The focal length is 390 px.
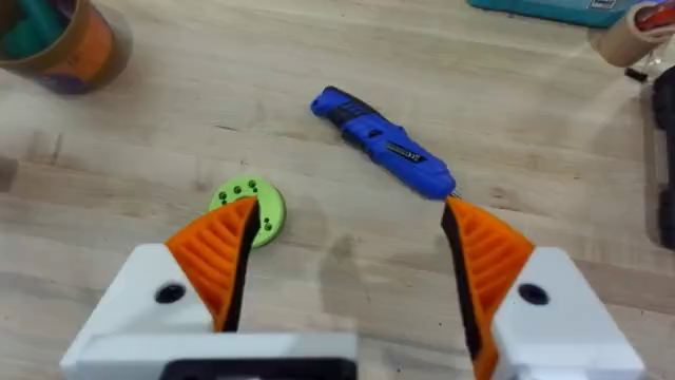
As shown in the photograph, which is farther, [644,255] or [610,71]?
[610,71]

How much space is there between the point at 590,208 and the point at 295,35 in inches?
17.91

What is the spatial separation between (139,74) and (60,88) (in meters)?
0.098

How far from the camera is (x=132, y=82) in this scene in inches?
21.12

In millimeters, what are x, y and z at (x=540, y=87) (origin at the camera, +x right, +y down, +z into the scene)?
(271, -133, 525)

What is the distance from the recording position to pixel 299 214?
492mm

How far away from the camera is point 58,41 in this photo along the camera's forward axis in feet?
1.449

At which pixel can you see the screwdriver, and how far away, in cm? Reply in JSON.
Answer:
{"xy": [385, 147], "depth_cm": 46.7}

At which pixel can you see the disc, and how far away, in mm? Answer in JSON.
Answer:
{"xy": [273, 208], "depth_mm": 473}

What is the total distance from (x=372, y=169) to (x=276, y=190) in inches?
4.98

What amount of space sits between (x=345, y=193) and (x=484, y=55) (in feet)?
0.906

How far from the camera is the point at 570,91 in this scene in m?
0.523

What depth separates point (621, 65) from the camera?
0.527 meters

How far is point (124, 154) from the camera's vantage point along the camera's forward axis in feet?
1.681

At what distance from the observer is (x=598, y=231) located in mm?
481

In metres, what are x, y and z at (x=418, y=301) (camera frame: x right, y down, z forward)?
(0.092, 0.142, 0.466)

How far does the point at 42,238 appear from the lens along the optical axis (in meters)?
0.489
